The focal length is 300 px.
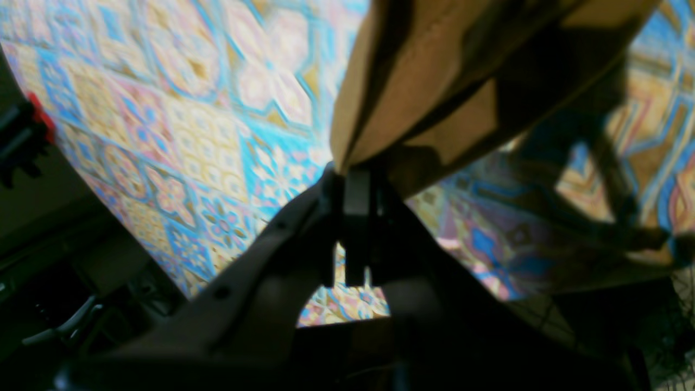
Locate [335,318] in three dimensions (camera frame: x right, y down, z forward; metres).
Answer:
(-0.020, 0.129, 0.317)

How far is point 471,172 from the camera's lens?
0.173m

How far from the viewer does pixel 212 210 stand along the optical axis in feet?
1.105

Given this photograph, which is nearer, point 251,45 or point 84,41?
point 251,45

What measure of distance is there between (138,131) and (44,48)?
17.0 centimetres

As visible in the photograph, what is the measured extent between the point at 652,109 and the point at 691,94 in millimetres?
12

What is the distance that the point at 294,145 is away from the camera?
9.04 inches

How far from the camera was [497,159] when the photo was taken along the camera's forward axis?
0.163 m

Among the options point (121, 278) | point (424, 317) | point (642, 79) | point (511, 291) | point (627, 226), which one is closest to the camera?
point (424, 317)

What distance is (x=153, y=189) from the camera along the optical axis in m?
0.378

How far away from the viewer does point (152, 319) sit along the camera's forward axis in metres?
2.781

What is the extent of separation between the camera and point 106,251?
2.086 meters

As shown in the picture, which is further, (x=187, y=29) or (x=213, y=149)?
(x=213, y=149)

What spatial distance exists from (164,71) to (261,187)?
13.2cm

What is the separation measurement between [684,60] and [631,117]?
0.025m

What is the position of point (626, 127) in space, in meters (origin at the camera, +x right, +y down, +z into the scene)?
(0.122, -0.031, 0.130)

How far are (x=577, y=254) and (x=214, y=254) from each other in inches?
15.08

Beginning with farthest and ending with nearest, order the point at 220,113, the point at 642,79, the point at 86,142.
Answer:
the point at 86,142 > the point at 220,113 > the point at 642,79

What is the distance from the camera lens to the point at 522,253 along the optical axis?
183 millimetres

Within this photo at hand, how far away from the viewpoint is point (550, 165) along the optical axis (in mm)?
152

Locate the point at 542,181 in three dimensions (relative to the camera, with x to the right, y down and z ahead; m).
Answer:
(0.101, -0.009, 0.157)

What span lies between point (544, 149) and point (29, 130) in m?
0.679

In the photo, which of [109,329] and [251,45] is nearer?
[251,45]
